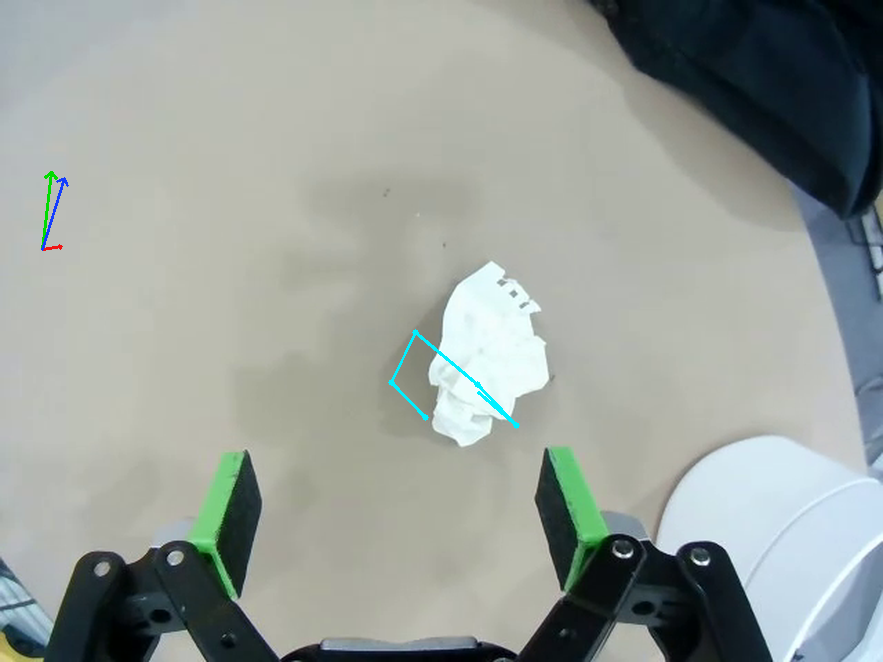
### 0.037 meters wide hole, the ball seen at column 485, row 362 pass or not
no

